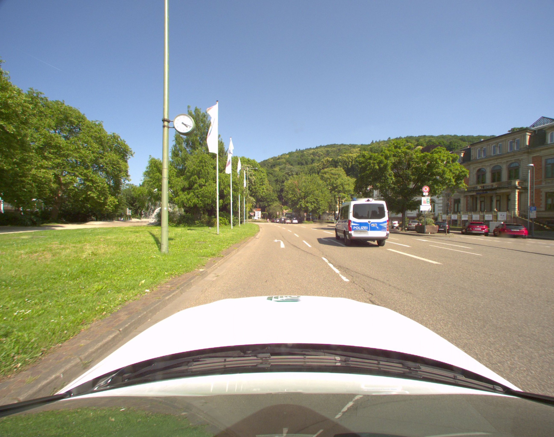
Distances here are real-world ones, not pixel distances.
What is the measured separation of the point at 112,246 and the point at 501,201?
4404 centimetres

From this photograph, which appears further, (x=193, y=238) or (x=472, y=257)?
(x=193, y=238)

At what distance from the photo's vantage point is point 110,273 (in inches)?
191

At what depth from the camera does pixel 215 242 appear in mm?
11309

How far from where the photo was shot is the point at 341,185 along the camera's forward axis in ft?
235

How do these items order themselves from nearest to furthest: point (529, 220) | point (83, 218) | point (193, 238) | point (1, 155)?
point (193, 238)
point (1, 155)
point (529, 220)
point (83, 218)

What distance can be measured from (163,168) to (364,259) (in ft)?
25.2

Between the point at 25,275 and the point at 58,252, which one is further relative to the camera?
the point at 58,252

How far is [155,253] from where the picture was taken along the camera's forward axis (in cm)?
731

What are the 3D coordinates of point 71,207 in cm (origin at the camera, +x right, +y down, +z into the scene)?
(-4373, -207, 4335)

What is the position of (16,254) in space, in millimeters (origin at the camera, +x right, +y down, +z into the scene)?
(-7239, 1015, 5668)

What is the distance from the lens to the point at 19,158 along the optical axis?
24.7 m

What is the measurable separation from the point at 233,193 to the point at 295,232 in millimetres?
10373

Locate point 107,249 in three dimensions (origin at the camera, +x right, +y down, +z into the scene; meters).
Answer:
(-5.67, 1.04, 6.77)

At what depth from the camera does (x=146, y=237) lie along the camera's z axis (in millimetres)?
10988

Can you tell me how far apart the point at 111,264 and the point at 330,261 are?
6382 millimetres

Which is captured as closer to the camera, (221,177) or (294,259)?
(294,259)

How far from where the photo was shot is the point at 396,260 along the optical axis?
721cm

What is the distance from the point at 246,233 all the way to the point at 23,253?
11.7 metres

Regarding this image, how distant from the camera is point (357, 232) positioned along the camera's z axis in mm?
9974

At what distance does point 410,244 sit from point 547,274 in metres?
6.28

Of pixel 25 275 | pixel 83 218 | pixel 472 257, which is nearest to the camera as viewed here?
pixel 25 275

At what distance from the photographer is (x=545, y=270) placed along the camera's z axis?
20.1ft
